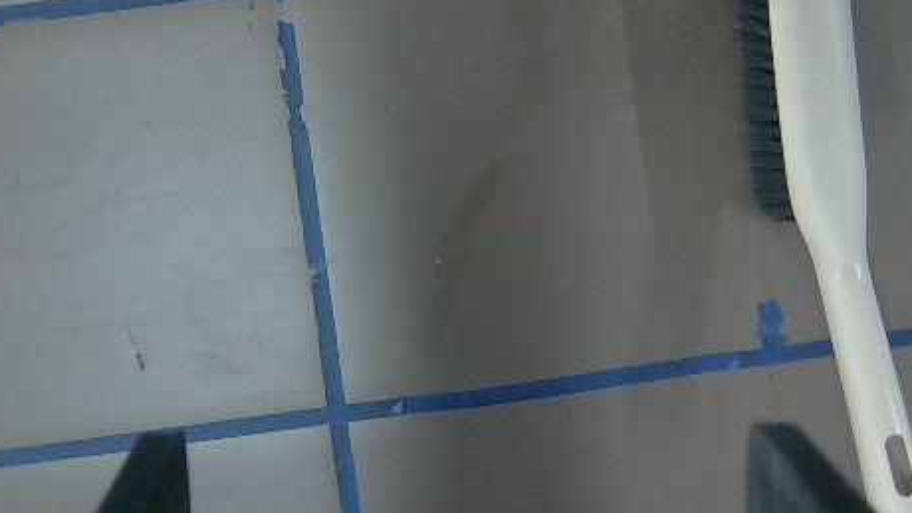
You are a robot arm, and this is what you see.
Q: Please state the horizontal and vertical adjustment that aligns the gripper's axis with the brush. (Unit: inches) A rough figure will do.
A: 7 right, then 1 up
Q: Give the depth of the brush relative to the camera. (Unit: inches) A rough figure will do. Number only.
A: 17
